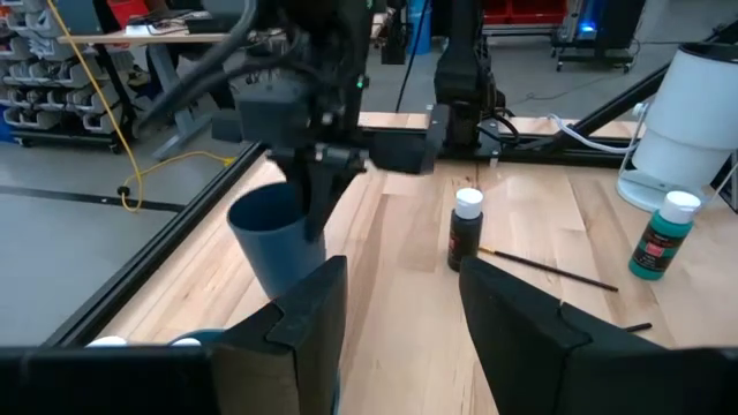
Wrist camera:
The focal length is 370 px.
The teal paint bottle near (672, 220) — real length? about 100 millimeters
